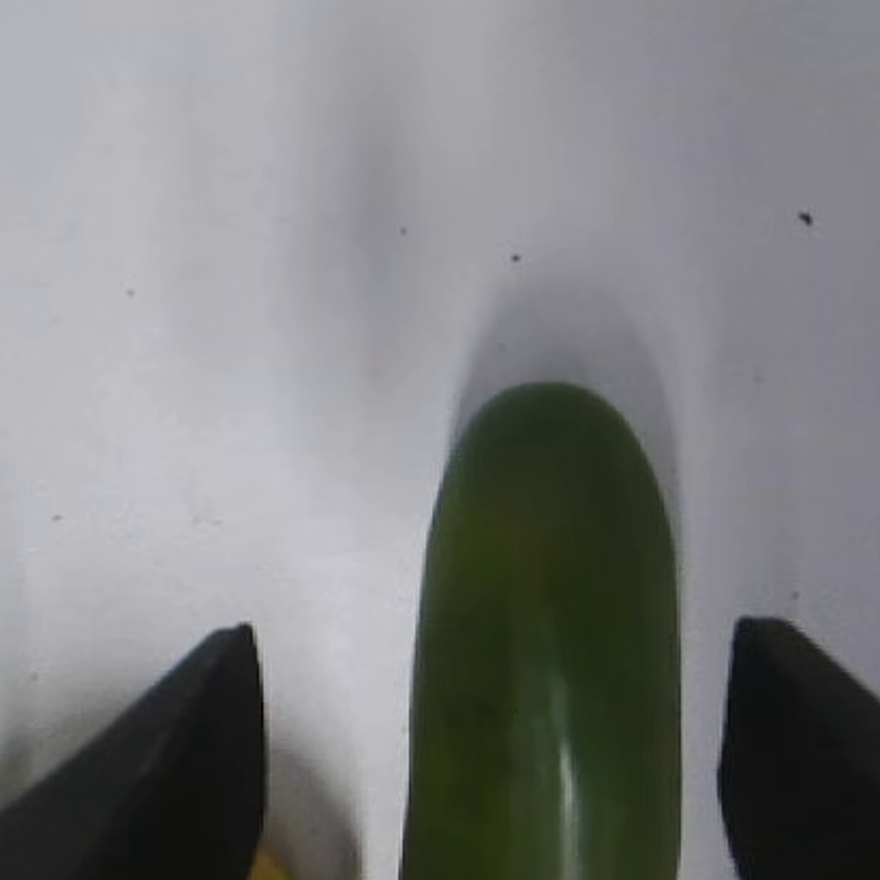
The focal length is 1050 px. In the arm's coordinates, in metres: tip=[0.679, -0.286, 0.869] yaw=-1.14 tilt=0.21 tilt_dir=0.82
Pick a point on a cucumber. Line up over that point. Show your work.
Cucumber: pixel (540, 731)
Where the gripper would land: (504, 603)
Error right in the picture ≈ 0.006 m
Error up in the picture ≈ -0.018 m
Picture right, in the arm's axes = (cos(yaw), sin(yaw)) = (cos(-1.14), sin(-1.14)) = (0.418, -0.909)
Picture up, in the arm's axes = (-sin(yaw), cos(yaw)) = (0.909, 0.418)
Move = error right × picture right + error up × picture up = 0.006 × (0.418, -0.909) + (-0.018) × (0.909, 0.418) = (-0.014, -0.013) m
Goal = tip + move = (0.679, -0.286) + (-0.014, -0.013) = (0.665, -0.299) m
Distance to move = √((-0.014)² + (-0.013)²) = 0.019 m
Lined up already (within 0.02 m)? 0.019 < 0.02, so yes
